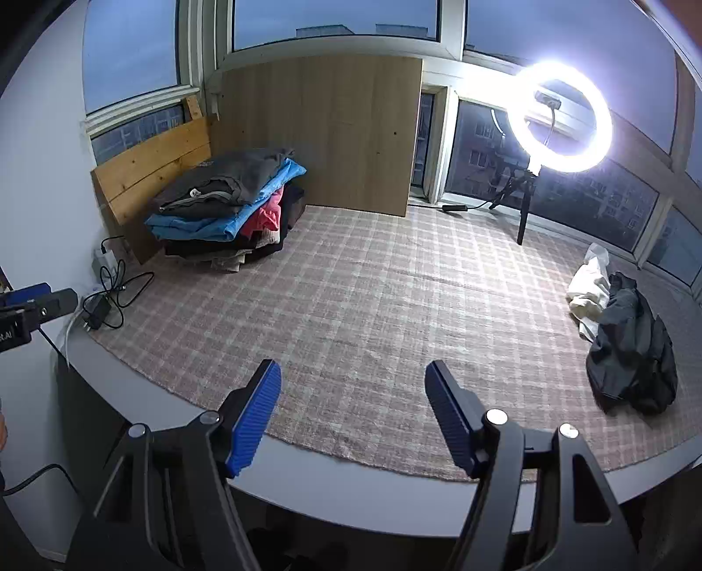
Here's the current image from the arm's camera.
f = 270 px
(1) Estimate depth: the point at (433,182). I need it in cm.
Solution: around 66.8 cm
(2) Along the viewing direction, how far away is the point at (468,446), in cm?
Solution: around 6.6 cm
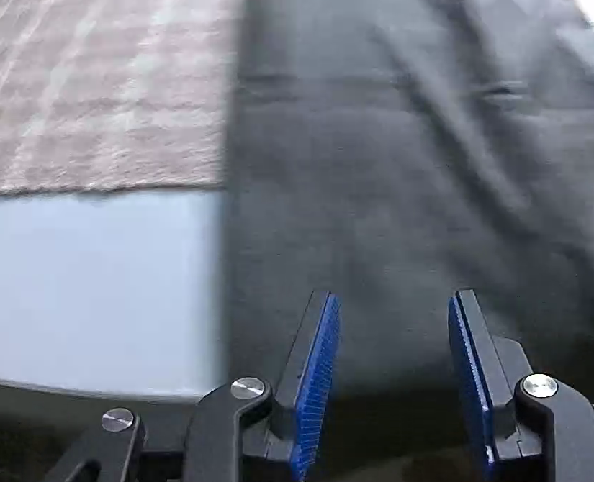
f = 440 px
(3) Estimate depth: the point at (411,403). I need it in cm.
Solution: around 13.4 cm
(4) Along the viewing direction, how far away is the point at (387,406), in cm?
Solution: around 13.4 cm
